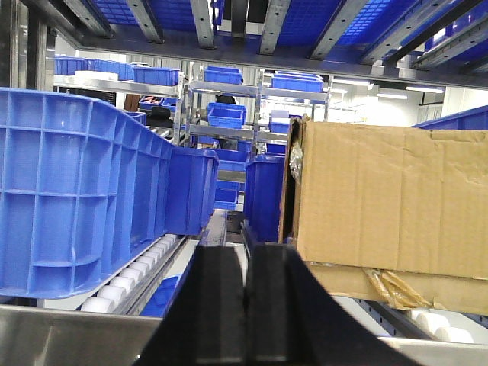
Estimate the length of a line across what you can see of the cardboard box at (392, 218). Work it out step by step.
Real size ≈ 18.9 cm
Edge pixels: (388, 302), (398, 126)
Size in pixels = √((398 - 388)² + (302 - 126)²) = 176 px
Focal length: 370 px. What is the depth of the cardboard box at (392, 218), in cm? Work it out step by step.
Distance = focal length × real size / size in pixels = 370 × 18.9 / 176 = 39.7 cm
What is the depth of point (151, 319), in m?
0.27
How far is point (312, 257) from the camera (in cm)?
40.6
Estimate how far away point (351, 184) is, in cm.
41.2
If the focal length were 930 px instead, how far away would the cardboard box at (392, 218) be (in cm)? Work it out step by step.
Distance = focal length × real size / size in pixels = 930 × 18.9 / 176 = 99.9 cm
